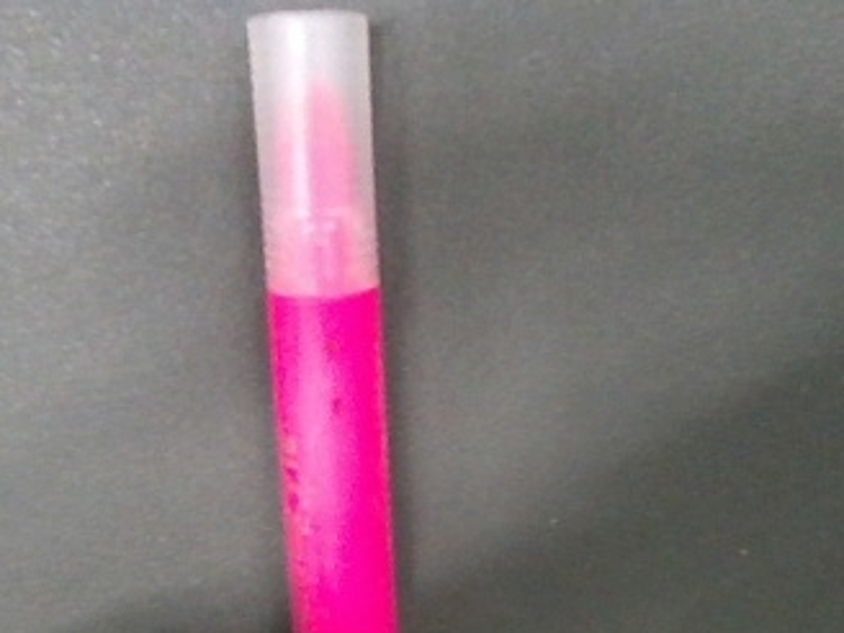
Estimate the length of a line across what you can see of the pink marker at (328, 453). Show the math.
Actual size ≈ 1.5 cm
Opposite edges: (278, 456), (386, 450)
Apparent size = √((386 - 278)² + (456 - 450)²) = 108 px
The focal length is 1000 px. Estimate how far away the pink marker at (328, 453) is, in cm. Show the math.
Depth = focal length × actual size / apparent size = 1000 × 1.5 / 108 = 13.9 cm
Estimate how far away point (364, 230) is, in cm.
13.5
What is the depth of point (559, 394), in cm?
15.1
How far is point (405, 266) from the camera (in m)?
0.14
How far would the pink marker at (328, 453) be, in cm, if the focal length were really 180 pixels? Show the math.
Depth = focal length × actual size / apparent size = 180 × 1.5 / 108 = 2.5 cm
